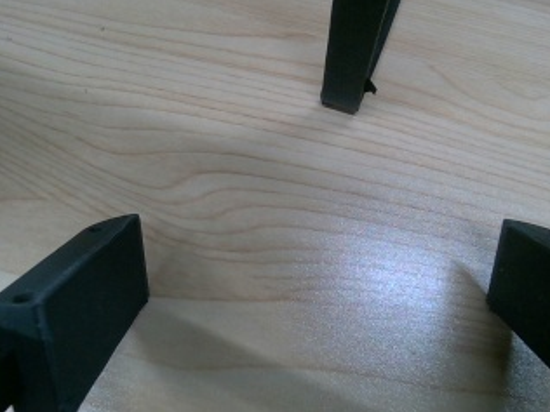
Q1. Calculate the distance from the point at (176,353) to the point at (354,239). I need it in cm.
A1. About 3.6 centimetres.

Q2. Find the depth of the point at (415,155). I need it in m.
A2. About 0.078 metres.

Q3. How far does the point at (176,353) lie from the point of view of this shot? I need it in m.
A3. About 0.061 metres.

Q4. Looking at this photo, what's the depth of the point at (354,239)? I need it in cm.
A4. About 7.0 centimetres.

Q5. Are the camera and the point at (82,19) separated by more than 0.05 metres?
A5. Yes.

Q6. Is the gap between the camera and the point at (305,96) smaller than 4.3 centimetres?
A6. No.

